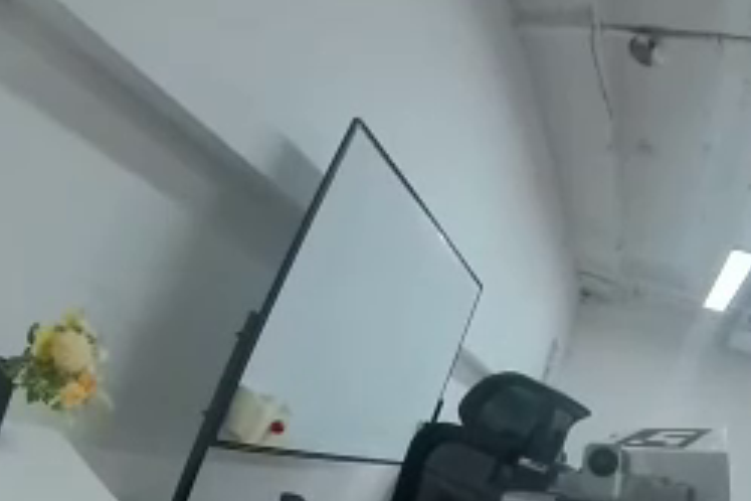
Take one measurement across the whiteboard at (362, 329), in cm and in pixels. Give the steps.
Actual size ~ 88.6 cm
Opposite edges: (316, 453), (414, 193)
Apparent size = sqrt((414 - 316)**2 + (453 - 193)**2) = 278 px
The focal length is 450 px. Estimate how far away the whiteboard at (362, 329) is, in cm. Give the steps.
Depth = focal length * actual size / apparent size = 450 * 88.6 / 278 = 143.4 cm
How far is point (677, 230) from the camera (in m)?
3.809
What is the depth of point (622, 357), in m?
5.273
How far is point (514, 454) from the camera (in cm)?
96.9
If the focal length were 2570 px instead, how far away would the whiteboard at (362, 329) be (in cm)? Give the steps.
Depth = focal length * actual size / apparent size = 2570 * 88.6 / 278 = 819.1 cm
